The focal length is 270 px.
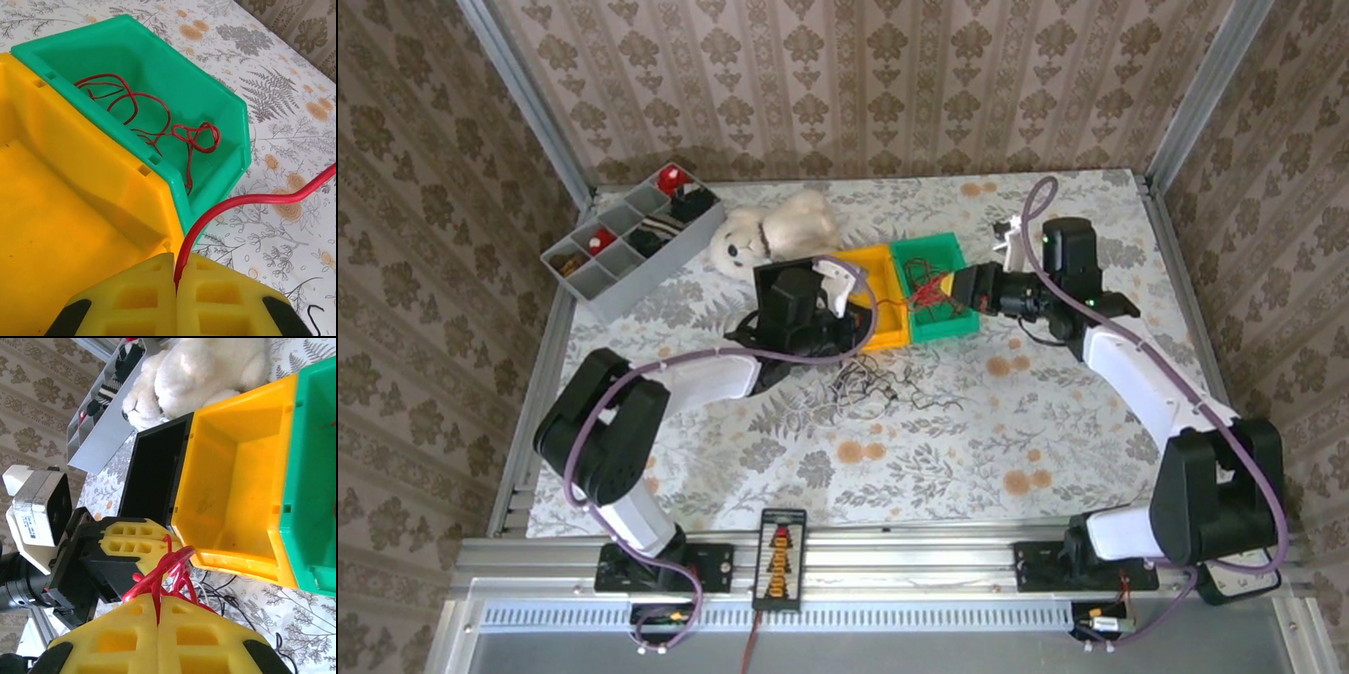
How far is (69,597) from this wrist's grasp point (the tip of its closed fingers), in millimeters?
121

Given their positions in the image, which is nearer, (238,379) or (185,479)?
(185,479)

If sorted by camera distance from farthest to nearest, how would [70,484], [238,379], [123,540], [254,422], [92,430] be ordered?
1. [70,484]
2. [92,430]
3. [238,379]
4. [254,422]
5. [123,540]

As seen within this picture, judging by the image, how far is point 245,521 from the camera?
1.052 feet

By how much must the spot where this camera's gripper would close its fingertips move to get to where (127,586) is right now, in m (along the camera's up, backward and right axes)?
(-0.027, -0.117, -0.028)

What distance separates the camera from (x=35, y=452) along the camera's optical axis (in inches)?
27.97

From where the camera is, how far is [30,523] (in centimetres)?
17.5

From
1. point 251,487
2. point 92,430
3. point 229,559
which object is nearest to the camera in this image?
point 229,559

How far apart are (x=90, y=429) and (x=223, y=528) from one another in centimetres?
43.1

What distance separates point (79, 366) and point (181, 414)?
1.691ft

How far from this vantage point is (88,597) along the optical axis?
0.213m

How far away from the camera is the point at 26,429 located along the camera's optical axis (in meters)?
0.688

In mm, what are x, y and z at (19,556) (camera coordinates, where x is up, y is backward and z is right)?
(-45, -239, -134)

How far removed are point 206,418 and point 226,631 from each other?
282mm

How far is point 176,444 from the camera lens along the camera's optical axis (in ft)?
1.331

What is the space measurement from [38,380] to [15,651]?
0.762 m

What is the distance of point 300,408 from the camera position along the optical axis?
223mm

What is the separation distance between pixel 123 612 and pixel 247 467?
295 mm

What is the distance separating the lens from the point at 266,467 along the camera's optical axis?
321 mm

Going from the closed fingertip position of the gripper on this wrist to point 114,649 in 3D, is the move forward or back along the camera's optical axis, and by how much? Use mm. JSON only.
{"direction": "back", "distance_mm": 21}

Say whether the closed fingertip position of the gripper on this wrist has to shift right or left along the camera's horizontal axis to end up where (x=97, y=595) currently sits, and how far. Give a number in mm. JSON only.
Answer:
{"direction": "left", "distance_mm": 55}

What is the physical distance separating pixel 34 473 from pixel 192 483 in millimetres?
172

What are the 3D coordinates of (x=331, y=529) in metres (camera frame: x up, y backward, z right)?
(-0.021, -0.247, 0.144)

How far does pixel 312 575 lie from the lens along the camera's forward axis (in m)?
0.211

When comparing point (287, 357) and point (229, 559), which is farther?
point (287, 357)

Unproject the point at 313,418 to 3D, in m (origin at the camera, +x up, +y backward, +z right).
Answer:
(0.071, -0.227, 0.119)
